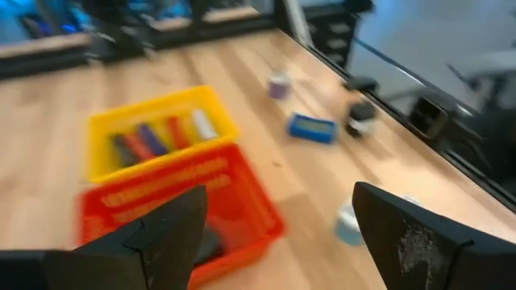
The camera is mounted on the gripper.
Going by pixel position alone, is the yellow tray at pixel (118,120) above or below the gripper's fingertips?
above

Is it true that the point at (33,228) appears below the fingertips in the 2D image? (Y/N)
Y

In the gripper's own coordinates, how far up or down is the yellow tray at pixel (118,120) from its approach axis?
0.9 in down

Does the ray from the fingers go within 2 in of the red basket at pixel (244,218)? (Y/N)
N

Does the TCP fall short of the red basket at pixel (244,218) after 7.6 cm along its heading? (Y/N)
Y

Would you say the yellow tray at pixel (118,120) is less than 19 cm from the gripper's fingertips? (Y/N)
N

